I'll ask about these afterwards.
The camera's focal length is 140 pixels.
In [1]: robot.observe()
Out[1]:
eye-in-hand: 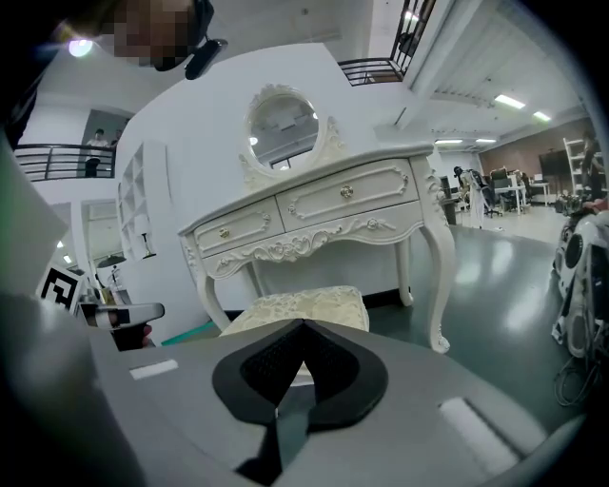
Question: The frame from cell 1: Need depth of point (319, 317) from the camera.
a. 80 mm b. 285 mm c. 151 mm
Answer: b

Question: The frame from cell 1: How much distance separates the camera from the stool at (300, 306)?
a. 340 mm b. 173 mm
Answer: a

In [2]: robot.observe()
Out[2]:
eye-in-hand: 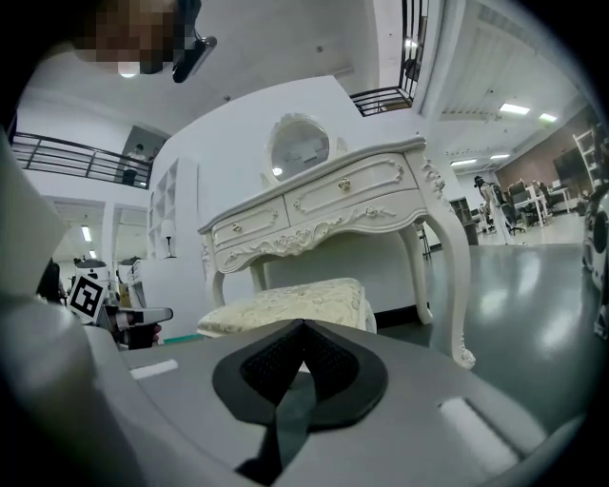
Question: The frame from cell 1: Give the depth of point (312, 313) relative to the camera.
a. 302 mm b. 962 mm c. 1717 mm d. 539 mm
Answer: a

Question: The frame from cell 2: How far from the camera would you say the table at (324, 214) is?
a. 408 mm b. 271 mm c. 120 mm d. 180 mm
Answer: a

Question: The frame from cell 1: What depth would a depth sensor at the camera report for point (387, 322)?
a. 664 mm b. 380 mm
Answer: a

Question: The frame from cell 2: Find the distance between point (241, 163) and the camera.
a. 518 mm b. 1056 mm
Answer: b

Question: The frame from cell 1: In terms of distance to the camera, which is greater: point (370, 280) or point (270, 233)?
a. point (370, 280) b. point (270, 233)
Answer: a

